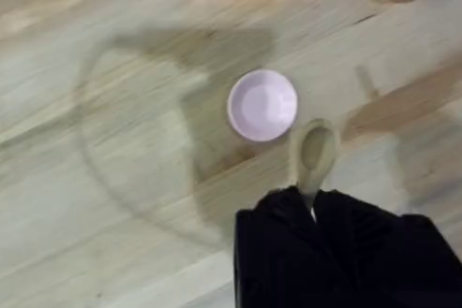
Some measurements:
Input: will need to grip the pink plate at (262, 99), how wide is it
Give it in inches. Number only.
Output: 3.2
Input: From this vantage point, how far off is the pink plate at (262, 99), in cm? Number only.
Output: 39.0
